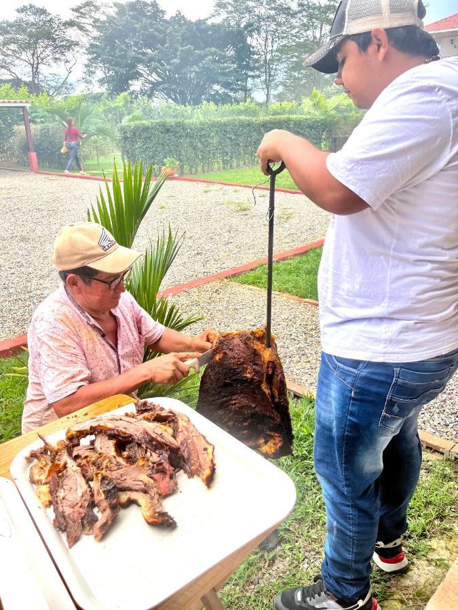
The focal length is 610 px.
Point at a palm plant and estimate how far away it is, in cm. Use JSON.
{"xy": [155, 258], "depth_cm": 257.6}
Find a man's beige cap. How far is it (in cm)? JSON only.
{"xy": [91, 249], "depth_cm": 183.6}
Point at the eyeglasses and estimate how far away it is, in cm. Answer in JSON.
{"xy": [114, 281], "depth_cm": 187.4}
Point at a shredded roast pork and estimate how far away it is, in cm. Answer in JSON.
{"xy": [119, 468], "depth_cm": 135.0}
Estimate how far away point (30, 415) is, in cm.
193.9
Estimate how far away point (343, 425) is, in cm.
150.6
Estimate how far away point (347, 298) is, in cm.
146.3
